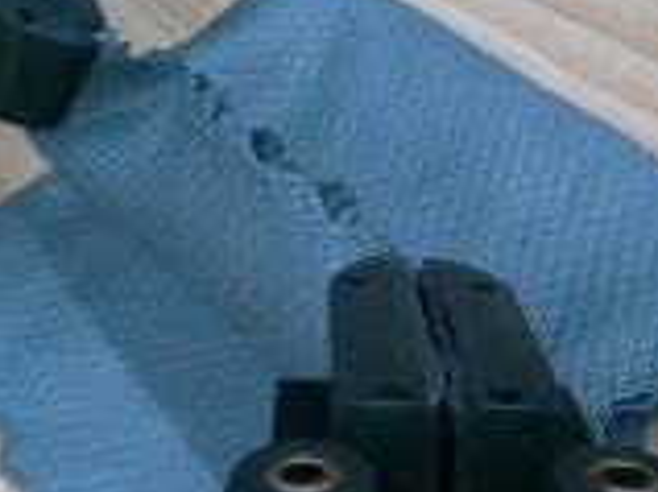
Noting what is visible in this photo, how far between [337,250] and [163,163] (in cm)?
3.5

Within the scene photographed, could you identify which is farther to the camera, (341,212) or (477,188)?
(477,188)

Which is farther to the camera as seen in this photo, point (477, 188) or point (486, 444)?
point (477, 188)

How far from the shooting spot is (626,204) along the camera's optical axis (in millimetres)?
149

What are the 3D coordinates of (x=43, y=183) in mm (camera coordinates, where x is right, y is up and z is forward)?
(-60, 13, 190)

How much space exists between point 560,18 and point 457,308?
5.19 inches

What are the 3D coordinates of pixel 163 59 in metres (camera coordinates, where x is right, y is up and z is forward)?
(-0.026, 0.029, 0.144)

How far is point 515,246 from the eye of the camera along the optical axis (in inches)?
5.89

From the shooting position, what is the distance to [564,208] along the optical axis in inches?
5.98

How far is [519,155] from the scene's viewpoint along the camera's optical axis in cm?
16.4

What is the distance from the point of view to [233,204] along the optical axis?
5.01 inches

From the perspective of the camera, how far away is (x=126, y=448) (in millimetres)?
149

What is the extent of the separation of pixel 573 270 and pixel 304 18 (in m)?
0.08

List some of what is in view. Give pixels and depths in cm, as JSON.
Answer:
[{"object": "cloth", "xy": [457, 200], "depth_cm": 16.1}]

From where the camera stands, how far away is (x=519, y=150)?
0.541 ft

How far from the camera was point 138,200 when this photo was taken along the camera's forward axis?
5.59 inches
